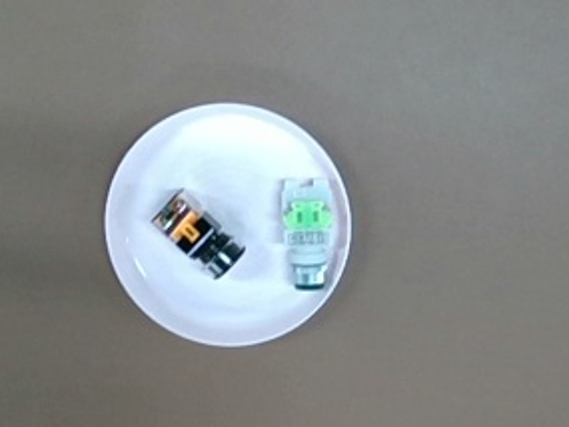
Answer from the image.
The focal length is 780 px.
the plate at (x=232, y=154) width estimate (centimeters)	18.4
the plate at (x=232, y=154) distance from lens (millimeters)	581
